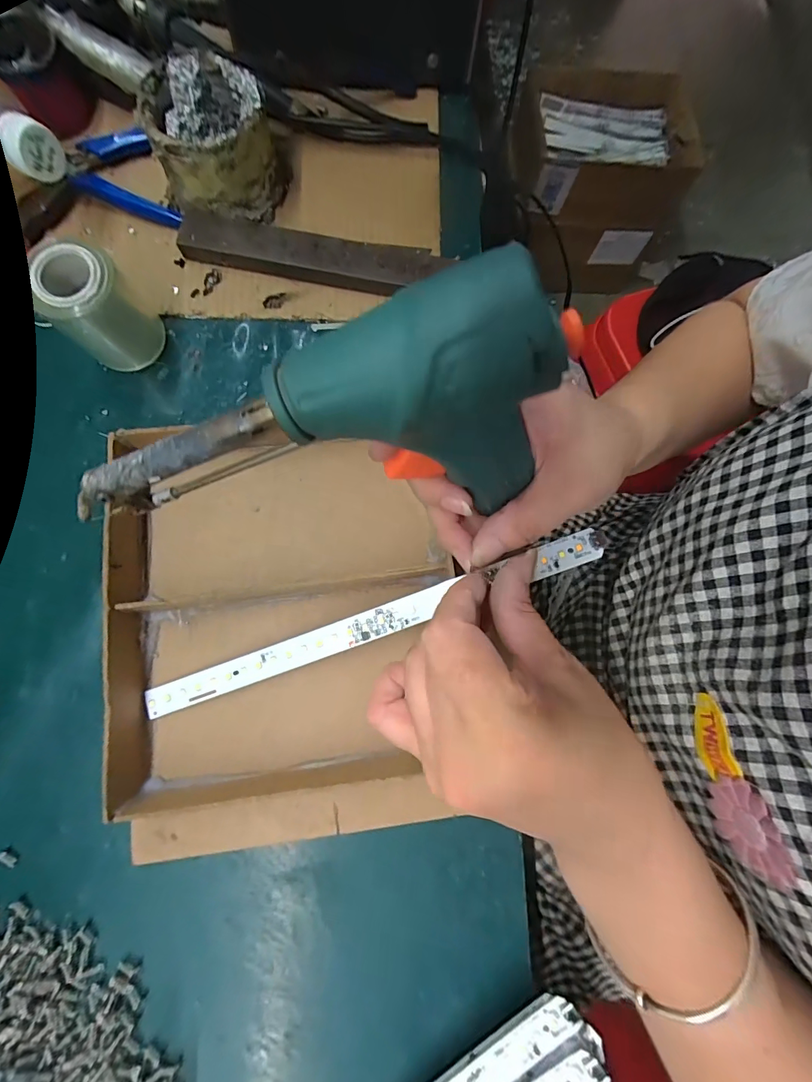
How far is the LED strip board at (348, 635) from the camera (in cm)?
25.1
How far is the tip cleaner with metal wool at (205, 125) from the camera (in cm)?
30.3
